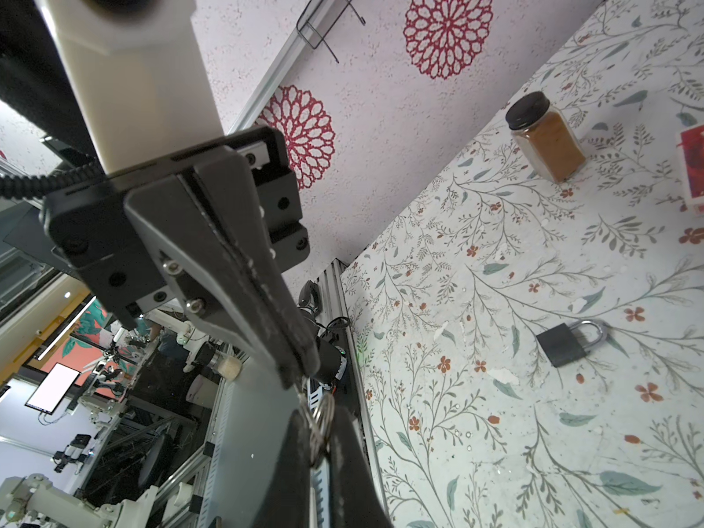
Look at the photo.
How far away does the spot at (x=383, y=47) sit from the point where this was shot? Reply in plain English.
The estimated depth of the spot at (x=383, y=47) from the camera is 57.5 centimetres.
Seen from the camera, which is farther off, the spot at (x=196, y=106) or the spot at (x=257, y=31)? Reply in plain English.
Of the pair the spot at (x=196, y=106) and the spot at (x=257, y=31), the one farther out is the spot at (x=257, y=31).
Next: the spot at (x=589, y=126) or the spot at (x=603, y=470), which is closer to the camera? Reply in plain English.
The spot at (x=589, y=126) and the spot at (x=603, y=470) differ in depth, and the closer of them is the spot at (x=603, y=470).
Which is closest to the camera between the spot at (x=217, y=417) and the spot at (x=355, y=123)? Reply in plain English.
In this photo, of the spot at (x=217, y=417) and the spot at (x=355, y=123), the one closer to the camera is the spot at (x=355, y=123).
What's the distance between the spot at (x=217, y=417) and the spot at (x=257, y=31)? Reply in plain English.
From the spot at (x=217, y=417) to the spot at (x=257, y=31) it is 89.4 centimetres.
